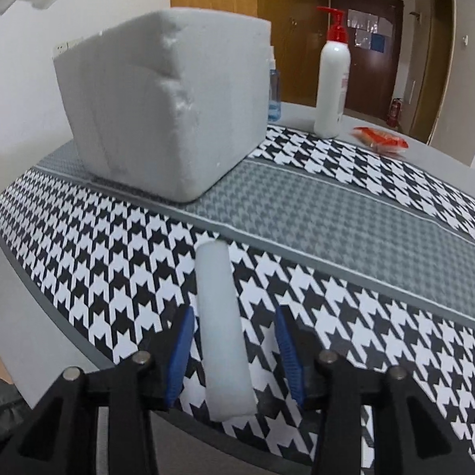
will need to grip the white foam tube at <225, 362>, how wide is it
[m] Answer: ~0.023 m.
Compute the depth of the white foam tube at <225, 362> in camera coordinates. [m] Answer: ~0.116 m.
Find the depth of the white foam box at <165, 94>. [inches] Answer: ~5.2 in.
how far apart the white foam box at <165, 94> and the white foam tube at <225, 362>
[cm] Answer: ~16.5 cm.
